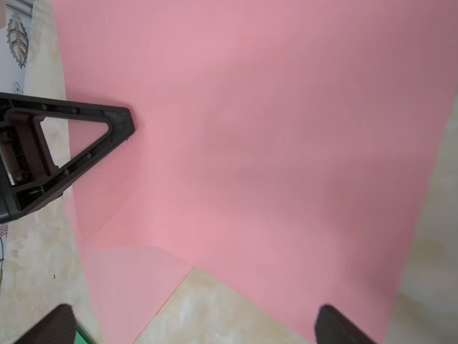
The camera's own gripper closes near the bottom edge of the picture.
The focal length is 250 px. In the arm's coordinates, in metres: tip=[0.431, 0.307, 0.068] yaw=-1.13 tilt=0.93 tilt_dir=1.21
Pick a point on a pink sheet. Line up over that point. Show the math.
Pink sheet: pixel (284, 73)
Where the gripper would land: (265, 294)
Offset right in the picture: about 0.019 m
Offset up in the picture: about 0.107 m
Picture right, in the arm's axes = (cos(yaw), sin(yaw)) = (cos(-1.13), sin(-1.13)) = (0.427, -0.904)
Picture up, in the arm's axes = (-sin(yaw), cos(yaw)) = (0.904, 0.427)
Move = offset right * picture right + offset up * picture up = 0.019 * (0.427, -0.904) + 0.107 * (0.904, 0.427) = (0.105, 0.029) m
Goal = tip + move = (0.431, 0.307) + (0.105, 0.029) = (0.536, 0.336) m
Distance to move = sqrt(0.105^2 + 0.029^2) = 0.109 m
Lined up already (within 0.02 m)? 0.109 >= 0.02, so no
